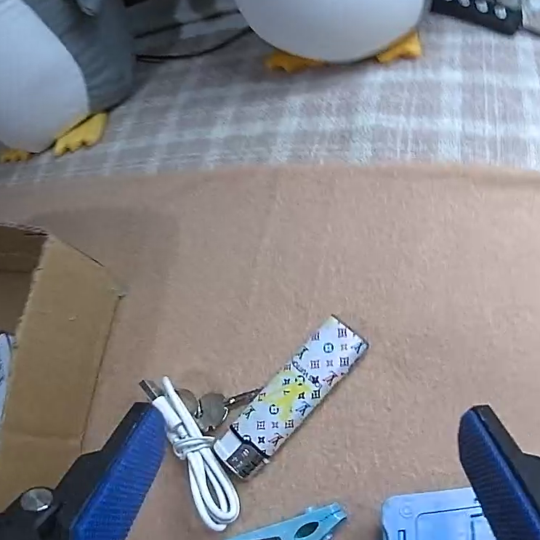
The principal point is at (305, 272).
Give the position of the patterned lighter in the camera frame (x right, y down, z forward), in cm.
(-2.4, 6.5, 18.7)

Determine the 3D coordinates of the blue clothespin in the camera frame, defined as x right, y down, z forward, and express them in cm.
(-0.2, 10.0, 16.7)

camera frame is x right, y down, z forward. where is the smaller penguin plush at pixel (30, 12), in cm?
(-20.6, -20.5, 23.8)

